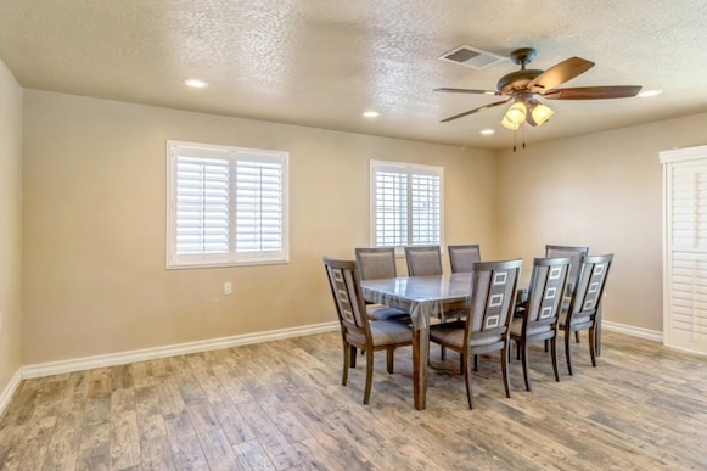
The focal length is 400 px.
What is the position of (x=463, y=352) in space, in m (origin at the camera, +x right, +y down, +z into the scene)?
(0.79, 0.84, 2.86)

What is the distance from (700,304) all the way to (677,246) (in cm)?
62

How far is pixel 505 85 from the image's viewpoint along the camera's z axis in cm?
271

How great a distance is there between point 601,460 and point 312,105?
352 cm

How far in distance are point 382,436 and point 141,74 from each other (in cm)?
315

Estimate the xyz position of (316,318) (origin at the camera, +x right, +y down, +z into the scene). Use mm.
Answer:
(-446, 1014, 4902)

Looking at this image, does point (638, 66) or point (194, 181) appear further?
point (194, 181)

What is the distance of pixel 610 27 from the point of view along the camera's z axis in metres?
2.38

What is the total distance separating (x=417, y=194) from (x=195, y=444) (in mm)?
4251

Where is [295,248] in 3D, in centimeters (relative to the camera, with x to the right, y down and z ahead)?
(-69, 16, 474)

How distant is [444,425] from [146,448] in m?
1.83

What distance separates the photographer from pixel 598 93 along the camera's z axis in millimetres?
2604

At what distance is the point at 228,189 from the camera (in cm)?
429

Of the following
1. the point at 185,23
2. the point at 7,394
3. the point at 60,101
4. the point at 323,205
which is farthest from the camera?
the point at 323,205

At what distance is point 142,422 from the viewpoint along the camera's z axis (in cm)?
266

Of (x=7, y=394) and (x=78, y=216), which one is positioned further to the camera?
(x=78, y=216)

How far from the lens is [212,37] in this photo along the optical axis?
8.18 ft

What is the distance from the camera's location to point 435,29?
7.83 feet

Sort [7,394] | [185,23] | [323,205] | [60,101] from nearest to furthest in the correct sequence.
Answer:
[185,23]
[7,394]
[60,101]
[323,205]

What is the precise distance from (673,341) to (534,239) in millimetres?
2160

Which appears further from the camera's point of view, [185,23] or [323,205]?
[323,205]

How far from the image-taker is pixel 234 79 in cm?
322

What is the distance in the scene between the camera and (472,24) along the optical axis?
2.32 m
